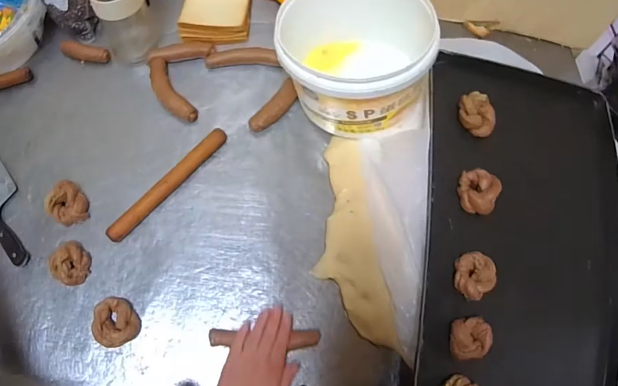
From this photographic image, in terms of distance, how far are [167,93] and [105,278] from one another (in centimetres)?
32.2

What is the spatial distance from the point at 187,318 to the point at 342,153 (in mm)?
347

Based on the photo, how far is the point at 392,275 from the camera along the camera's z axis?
1.882 feet

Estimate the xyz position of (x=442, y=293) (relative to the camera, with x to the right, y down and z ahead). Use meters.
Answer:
(0.190, 0.148, 0.571)

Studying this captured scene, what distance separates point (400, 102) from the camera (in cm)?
58.9

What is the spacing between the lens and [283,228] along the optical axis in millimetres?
627

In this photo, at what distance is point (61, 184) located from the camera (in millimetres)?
587

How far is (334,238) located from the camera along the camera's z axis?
626 mm

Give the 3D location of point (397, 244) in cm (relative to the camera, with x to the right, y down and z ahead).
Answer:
(12.3, 7.3, 57.4)

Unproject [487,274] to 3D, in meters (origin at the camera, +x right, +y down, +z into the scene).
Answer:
(0.256, 0.124, 0.561)

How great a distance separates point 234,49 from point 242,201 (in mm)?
287

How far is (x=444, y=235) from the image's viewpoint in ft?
1.915

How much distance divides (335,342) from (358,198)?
21.6 centimetres

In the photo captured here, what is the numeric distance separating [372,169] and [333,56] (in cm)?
21.8

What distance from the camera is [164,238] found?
0.608 meters

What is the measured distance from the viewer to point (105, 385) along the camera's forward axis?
527 mm

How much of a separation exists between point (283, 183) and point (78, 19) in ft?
1.660

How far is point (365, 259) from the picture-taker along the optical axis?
1.979ft
